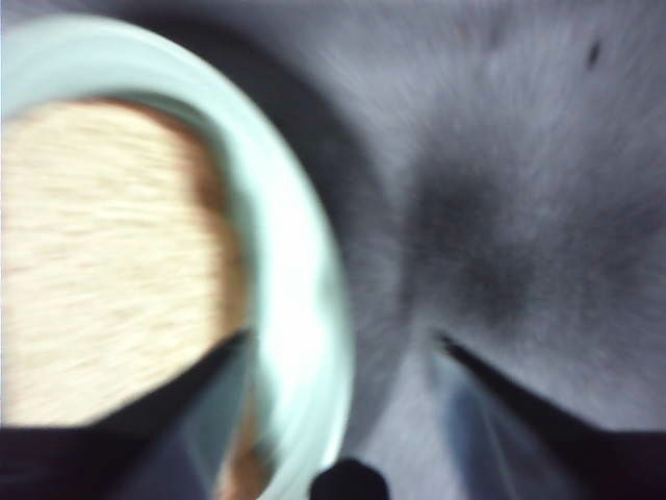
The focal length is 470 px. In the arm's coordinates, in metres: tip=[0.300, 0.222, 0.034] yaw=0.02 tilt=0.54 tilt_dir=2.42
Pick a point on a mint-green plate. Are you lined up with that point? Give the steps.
Mint-green plate: at (303, 271)
Where the gripper would land: (372, 324)
Gap right in the image ≈ -0.024 m
Gap up in the image ≈ 0.017 m
Image right, in the arm's axes = (cos(yaw), sin(yaw)) = (cos(0.02), sin(0.02)) = (1.000, 0.020)
Image up, in the arm's axes = (-sin(yaw), cos(yaw)) = (-0.020, 1.000)
Move = gap right × image right + gap up × image up = -0.024 × (1.000, 0.020) + 0.017 × (-0.020, 1.000) = (-0.024, 0.017) m
Target = tip + move = (0.300, 0.222) + (-0.024, 0.017) = (0.276, 0.239) m
Distance to move = √((-0.024)² + 0.017²) = 0.029 m
Lined up (within 0.02 m)? 0.029 ≥ 0.02, so no
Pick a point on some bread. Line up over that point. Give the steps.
Bread: at (105, 261)
Where the gripper would land: (372, 324)
Gap right in the image ≈ -0.096 m
Gap up in the image ≈ 0.019 m
Image right, in the arm's axes = (cos(yaw), sin(yaw)) = (cos(0.02), sin(0.02)) = (1.000, 0.020)
Image up, in the arm's axes = (-sin(yaw), cos(yaw)) = (-0.020, 1.000)
Move = gap right × image right + gap up × image up = -0.096 × (1.000, 0.020) + 0.019 × (-0.020, 1.000) = (-0.096, 0.017) m
Target = tip + move = (0.300, 0.222) + (-0.096, 0.017) = (0.204, 0.239) m
Distance to move = √((-0.096)² + 0.017²) = 0.097 m
Lined up to begin with (within 0.02 m)? 0.097 ≥ 0.02, so no
